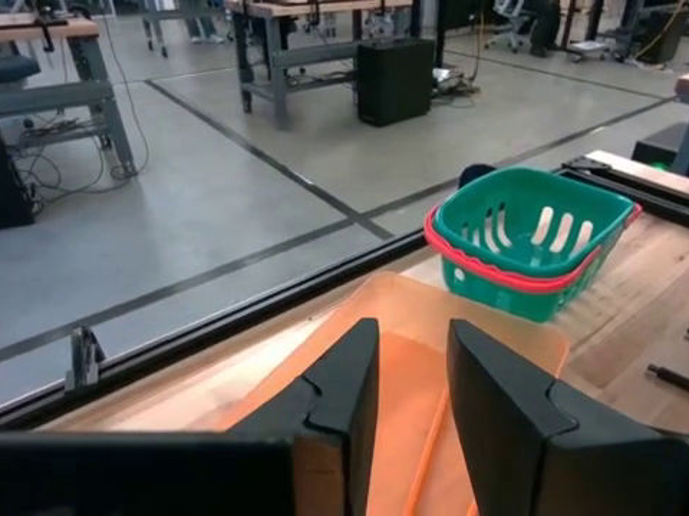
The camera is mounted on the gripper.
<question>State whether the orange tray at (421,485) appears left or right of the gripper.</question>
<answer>Right.</answer>
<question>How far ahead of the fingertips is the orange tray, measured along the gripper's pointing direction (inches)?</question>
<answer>6.7 inches.</answer>
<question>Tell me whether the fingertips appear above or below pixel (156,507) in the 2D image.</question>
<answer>Above.</answer>
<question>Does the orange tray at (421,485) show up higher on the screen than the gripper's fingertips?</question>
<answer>No.</answer>
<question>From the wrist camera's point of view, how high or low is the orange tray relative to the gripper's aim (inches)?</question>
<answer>Down 8.6 inches.</answer>
